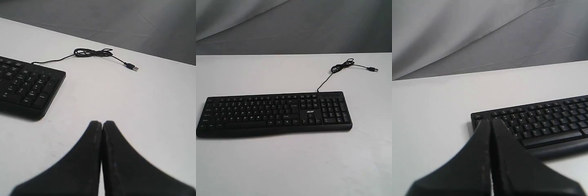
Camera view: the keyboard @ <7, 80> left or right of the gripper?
Left.
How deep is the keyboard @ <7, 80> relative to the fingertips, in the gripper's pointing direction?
27.4 cm.
